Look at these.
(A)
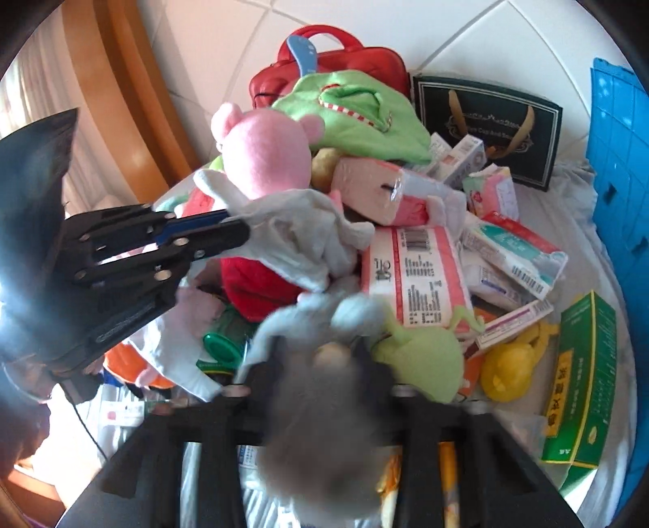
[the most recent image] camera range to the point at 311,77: 27.6 cm.
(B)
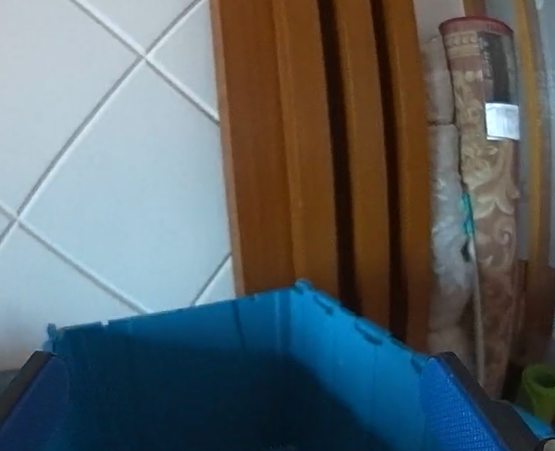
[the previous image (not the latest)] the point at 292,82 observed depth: 32.6 cm.
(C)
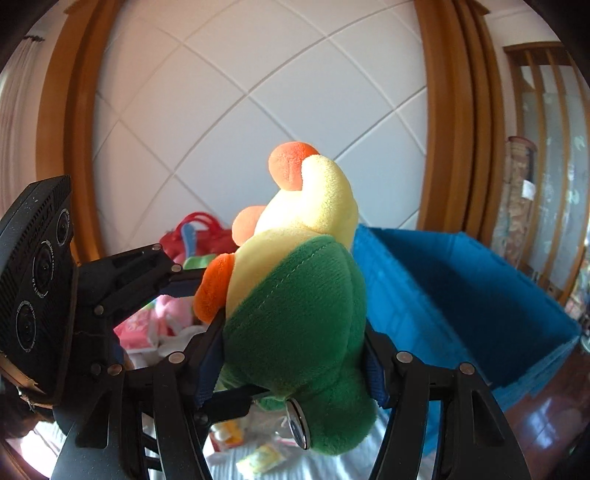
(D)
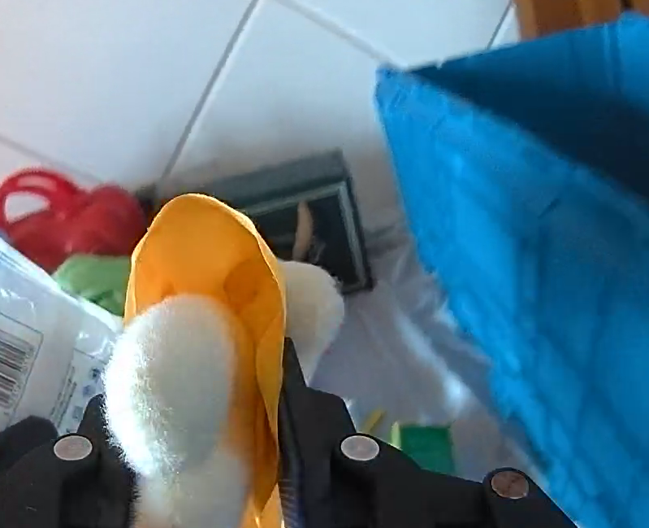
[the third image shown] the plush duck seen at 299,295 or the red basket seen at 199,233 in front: The plush duck.
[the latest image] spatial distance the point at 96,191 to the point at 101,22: 28.7 cm.
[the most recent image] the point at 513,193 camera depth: 28.3 cm.
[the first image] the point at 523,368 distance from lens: 12.7 cm.
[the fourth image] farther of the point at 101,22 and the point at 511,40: The point at 511,40.
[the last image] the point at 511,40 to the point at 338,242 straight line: 55.3 cm.
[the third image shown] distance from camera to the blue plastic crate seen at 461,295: 56.1 cm.
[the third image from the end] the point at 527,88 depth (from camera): 112.2 cm.
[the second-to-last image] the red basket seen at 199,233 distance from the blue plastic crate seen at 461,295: 86.3 cm.
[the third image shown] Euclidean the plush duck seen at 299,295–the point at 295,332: 1.5 cm.
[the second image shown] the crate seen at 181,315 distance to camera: 63.4 cm.
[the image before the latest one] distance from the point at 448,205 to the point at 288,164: 93.2 cm.
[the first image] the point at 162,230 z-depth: 13.0 cm.
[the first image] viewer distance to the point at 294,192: 16.2 cm.
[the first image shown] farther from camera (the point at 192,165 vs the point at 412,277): The point at 192,165.
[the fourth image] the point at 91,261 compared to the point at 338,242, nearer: The point at 91,261.
